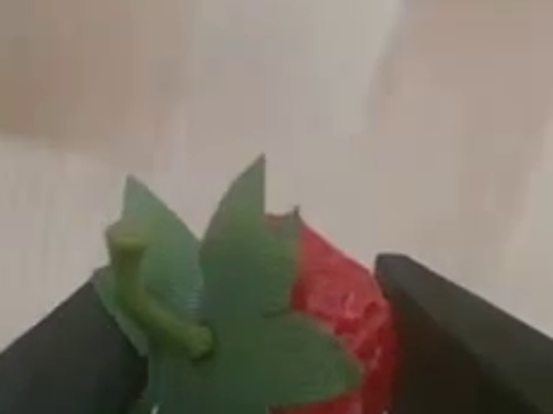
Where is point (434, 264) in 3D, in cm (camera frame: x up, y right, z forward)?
(-1.4, 4.0, 20.6)

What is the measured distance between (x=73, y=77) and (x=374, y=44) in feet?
0.224

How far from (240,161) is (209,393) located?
9.9cm

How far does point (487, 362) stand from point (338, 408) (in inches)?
0.75

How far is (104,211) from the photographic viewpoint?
0.574 ft

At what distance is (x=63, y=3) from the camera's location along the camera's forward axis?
0.514ft

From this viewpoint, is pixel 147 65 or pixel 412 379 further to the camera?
pixel 147 65

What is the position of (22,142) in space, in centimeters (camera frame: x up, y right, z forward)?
(1.4, -5.5, 16.4)

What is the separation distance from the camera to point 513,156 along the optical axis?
0.660 feet

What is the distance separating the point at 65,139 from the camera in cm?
16.7

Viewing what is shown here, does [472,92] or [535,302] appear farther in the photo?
[535,302]

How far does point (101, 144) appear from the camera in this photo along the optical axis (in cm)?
16.9

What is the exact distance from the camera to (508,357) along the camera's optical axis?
77mm

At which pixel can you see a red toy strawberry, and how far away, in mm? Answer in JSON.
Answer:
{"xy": [319, 379], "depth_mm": 86}

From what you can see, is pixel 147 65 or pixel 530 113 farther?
pixel 530 113

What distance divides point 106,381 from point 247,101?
0.108m

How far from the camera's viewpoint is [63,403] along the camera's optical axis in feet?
0.223

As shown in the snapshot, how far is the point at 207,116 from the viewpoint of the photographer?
6.86 inches
